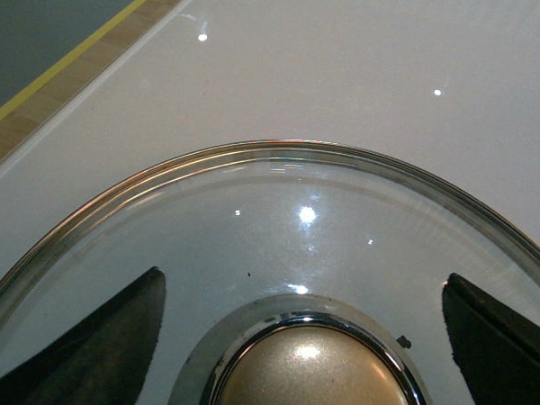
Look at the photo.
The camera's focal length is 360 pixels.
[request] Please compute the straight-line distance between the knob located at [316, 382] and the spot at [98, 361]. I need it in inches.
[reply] 1.8 inches
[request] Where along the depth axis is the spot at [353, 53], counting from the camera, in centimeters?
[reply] 25.3 centimeters
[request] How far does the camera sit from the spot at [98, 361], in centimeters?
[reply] 6.9 centimeters
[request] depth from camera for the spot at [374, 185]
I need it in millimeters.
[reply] 180 millimeters
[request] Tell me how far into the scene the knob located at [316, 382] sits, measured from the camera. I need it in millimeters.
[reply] 81 millimeters
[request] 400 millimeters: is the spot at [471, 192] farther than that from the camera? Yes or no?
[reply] no
